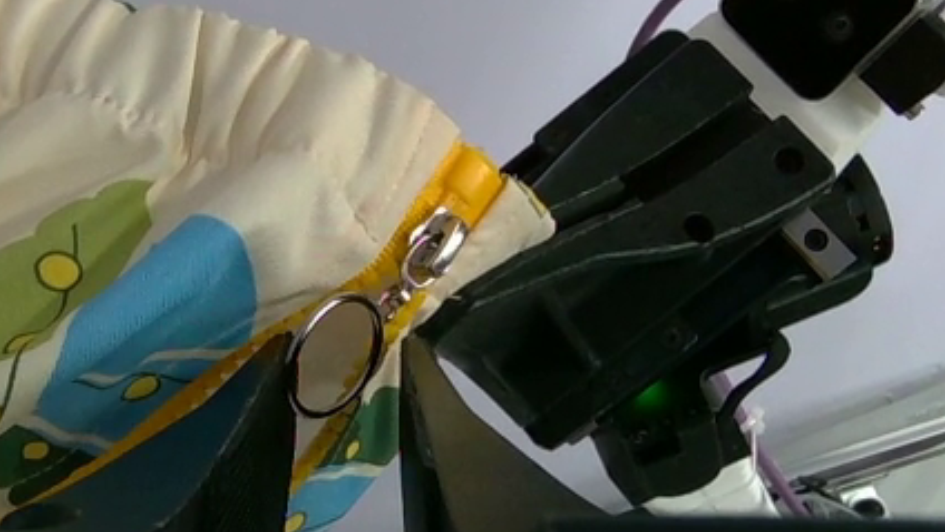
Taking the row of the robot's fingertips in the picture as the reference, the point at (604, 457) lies below it.
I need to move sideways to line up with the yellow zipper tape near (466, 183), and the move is 0.8 inches to the right.
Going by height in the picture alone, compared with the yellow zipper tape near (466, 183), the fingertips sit lower.
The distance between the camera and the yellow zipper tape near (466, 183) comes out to 6.1 inches.
